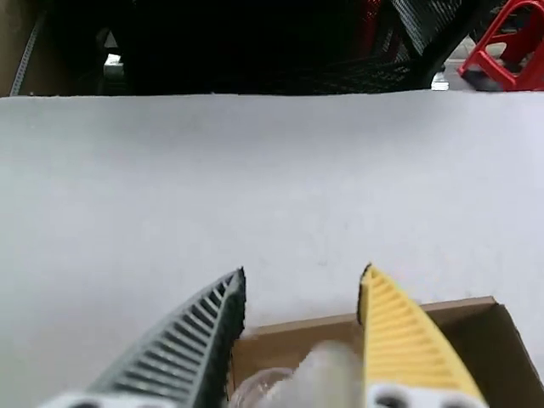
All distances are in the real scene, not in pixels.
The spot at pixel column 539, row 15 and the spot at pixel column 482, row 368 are 158.4 cm apart.
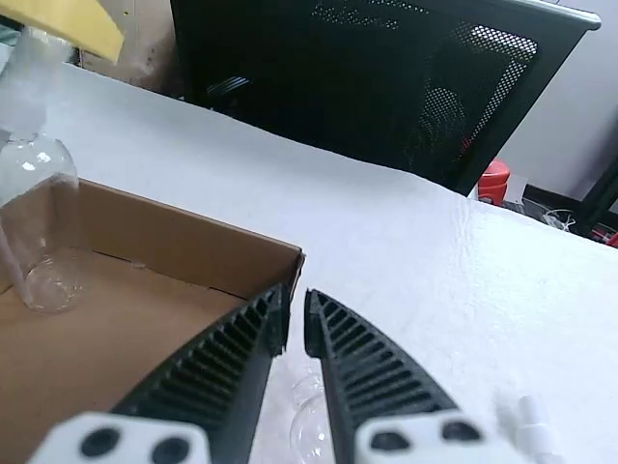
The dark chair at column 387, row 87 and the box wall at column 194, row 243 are 38.1 cm apart.
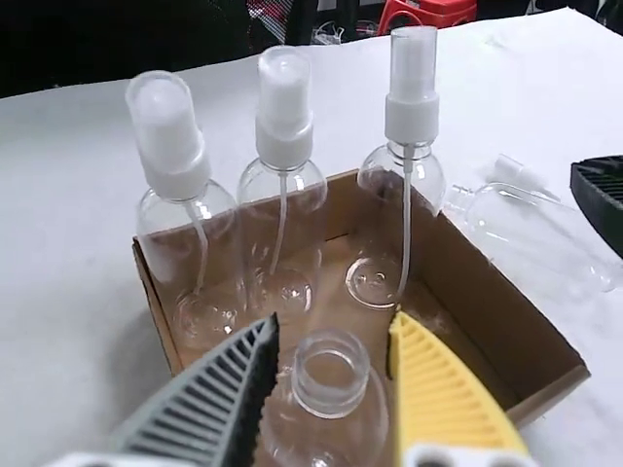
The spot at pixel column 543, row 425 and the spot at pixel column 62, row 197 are 33.4 cm apart.
